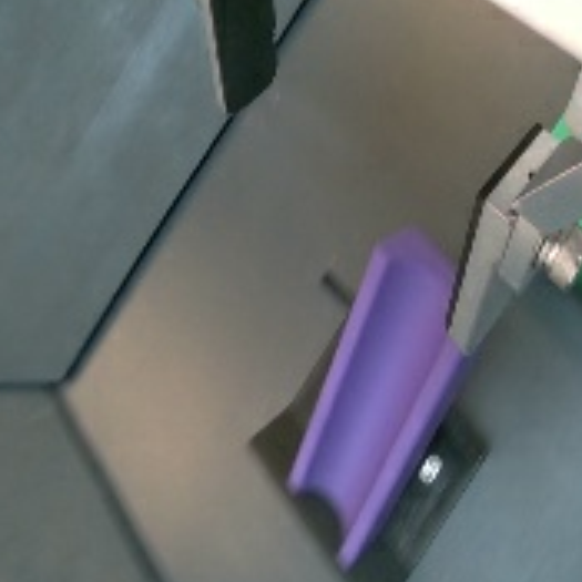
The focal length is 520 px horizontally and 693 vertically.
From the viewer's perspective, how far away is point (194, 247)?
1.457ft

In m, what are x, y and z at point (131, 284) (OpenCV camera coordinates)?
(-0.139, -0.004, 0.463)

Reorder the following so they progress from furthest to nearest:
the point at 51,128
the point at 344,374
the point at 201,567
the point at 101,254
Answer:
the point at 101,254 → the point at 51,128 → the point at 201,567 → the point at 344,374

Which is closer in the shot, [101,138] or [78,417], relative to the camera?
[101,138]

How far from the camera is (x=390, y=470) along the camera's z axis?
277mm

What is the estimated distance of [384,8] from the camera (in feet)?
1.343

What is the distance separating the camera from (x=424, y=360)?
10.41 inches

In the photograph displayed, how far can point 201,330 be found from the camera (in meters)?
0.429

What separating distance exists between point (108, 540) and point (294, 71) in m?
0.320

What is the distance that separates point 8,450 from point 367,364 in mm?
322

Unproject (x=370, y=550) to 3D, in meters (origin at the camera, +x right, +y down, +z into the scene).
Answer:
(0.052, 0.126, 0.334)

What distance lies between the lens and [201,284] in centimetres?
43.6

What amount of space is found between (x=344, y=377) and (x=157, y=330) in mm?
210

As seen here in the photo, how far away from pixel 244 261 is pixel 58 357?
0.182m

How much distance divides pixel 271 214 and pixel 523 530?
0.821 feet

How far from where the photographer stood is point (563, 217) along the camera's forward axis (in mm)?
99

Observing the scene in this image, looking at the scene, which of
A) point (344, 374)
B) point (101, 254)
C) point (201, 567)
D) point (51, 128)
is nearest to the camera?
point (344, 374)

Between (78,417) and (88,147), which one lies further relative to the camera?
(78,417)

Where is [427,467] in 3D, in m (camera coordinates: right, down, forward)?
(0.089, 0.086, 0.334)

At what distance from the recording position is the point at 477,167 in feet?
1.189

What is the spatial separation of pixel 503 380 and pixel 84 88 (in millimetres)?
357

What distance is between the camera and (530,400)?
32.6cm

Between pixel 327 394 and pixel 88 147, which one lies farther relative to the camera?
pixel 88 147
